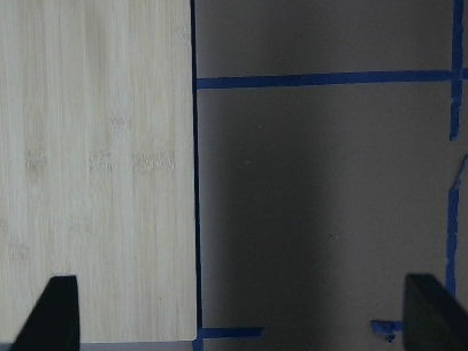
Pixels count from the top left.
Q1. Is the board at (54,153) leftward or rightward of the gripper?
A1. Left for the board at (54,153).

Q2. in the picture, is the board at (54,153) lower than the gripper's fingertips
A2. No.

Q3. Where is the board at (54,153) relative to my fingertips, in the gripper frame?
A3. Go 5.5 inches left, 1.1 inches down and 12.2 inches forward.

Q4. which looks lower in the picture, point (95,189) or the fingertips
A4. In the picture, the fingertips appear lower than point (95,189).

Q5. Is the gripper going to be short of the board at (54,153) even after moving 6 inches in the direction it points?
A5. Yes

